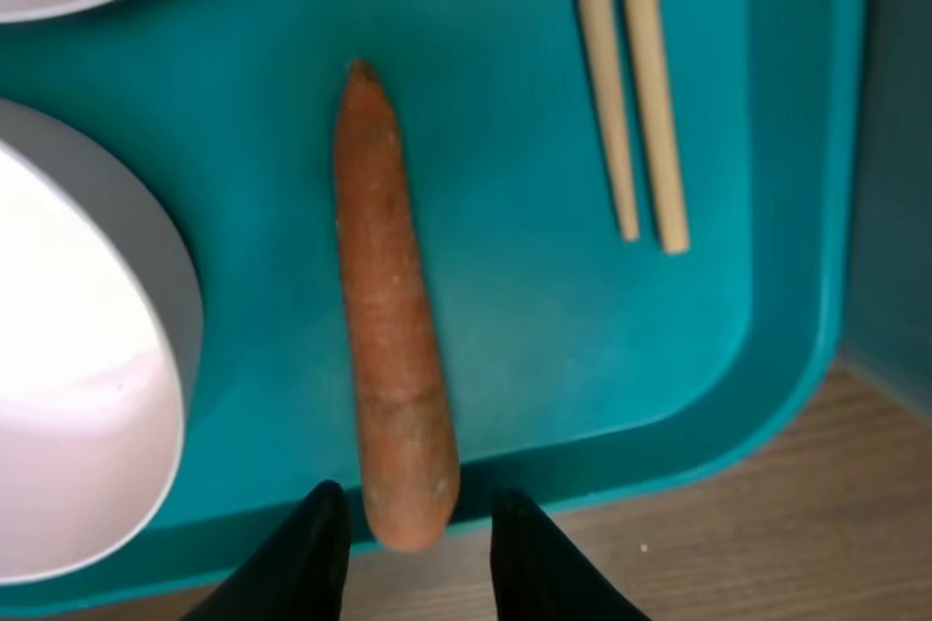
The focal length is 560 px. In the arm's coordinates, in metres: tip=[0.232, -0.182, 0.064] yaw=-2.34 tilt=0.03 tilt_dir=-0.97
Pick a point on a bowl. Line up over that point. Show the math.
Bowl: pixel (35, 309)
Going straight down, the gripper lands at: (418, 372)
Error right in the image ≈ -0.106 m
Error up in the image ≈ 0.006 m
Image right, in the arm's axes = (cos(yaw), sin(yaw)) = (cos(-2.34), sin(-2.34)) = (-0.696, -0.718)
Image up, in the arm's axes = (-sin(yaw), cos(yaw)) = (0.718, -0.696)
Move = error right × image right + error up × image up = -0.106 × (-0.696, -0.718) + 0.006 × (0.718, -0.696) = (0.078, 0.072) m
Target = tip + move = (0.232, -0.182) + (0.078, 0.072) = (0.310, -0.110) m
Length of the move = √(0.078² + 0.072²) = 0.106 m
Lined up to begin with (within 0.02 m)? 0.106 ≥ 0.02, so no
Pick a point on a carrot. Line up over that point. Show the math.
Carrot: pixel (404, 421)
Going straight down, the gripper lands at: (418, 372)
Error right in the image ≈ -0.004 m
Error up in the image ≈ -0.013 m
Image right, in the arm's axes = (cos(yaw), sin(yaw)) = (cos(-2.34), sin(-2.34)) = (-0.696, -0.718)
Image up, in the arm's axes = (-sin(yaw), cos(yaw)) = (0.718, -0.696)
Move = error right × image right + error up × image up = -0.004 × (-0.696, -0.718) + (-0.013) × (0.718, -0.696) = (-0.007, 0.012) m
Target = tip + move = (0.232, -0.182) + (-0.007, 0.012) = (0.225, -0.170) m
Length of the move = √((-0.007)² + 0.012²) = 0.014 m
Lined up to begin with (within 0.02 m)? 0.014 < 0.02, so yes
